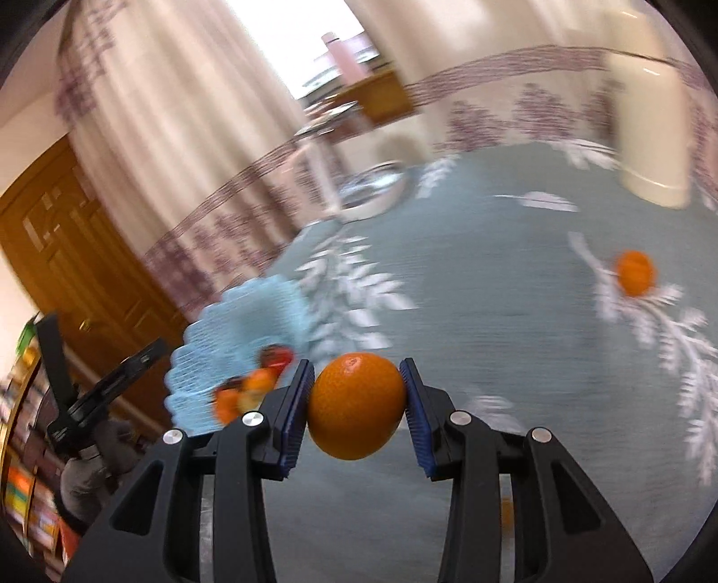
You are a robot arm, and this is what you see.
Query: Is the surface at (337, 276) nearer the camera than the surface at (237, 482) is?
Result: No
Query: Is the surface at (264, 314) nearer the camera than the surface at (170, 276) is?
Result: Yes
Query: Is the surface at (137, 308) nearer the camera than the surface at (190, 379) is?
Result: No
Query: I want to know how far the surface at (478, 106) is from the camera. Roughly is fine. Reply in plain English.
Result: The distance between the lens and the surface at (478, 106) is 41 centimeters.
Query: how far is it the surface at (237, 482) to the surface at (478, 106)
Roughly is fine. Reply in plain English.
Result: The distance from the surface at (237, 482) to the surface at (478, 106) is 61 centimeters.
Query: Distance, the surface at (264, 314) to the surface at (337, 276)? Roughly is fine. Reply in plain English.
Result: As the crow flies, the surface at (264, 314) to the surface at (337, 276) is 11 centimeters.
